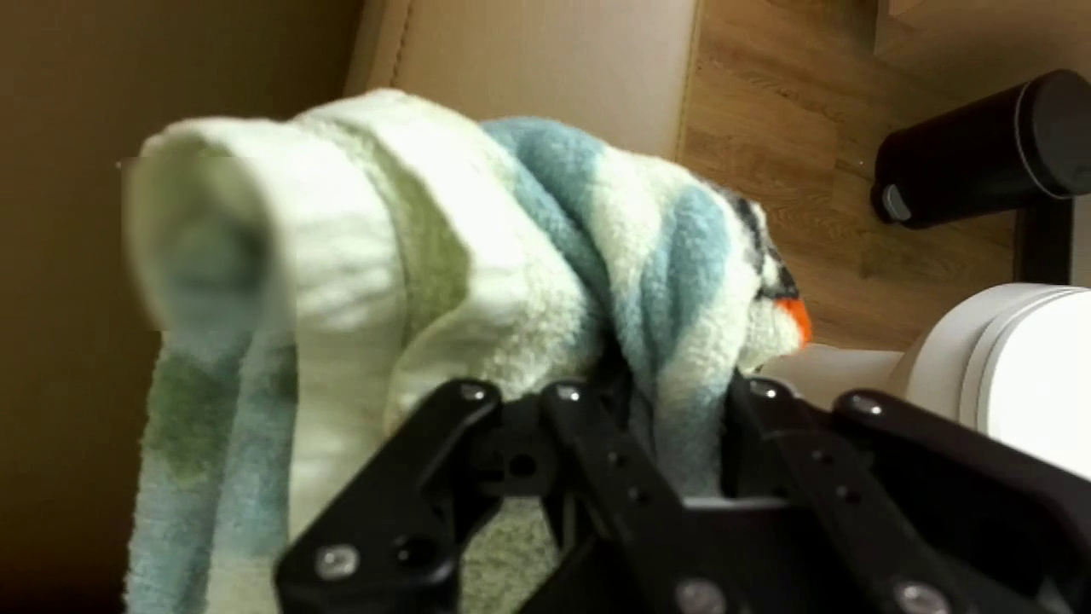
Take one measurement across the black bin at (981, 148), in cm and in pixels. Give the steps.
Physical size ~ 19.4 cm
Edges: (973, 102), (994, 212)
Size in pixels = sqrt((994 - 973)**2 + (212 - 102)**2) = 112 px
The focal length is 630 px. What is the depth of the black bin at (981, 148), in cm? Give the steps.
Distance from the camera = focal length * physical size / size in pixels = 630 * 19.4 / 112 = 109.1 cm
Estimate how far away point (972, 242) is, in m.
1.320
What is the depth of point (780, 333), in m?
0.156
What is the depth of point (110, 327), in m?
0.335
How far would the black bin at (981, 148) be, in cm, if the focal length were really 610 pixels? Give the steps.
Distance from the camera = focal length * physical size / size in pixels = 610 * 19.4 / 112 = 105.7 cm
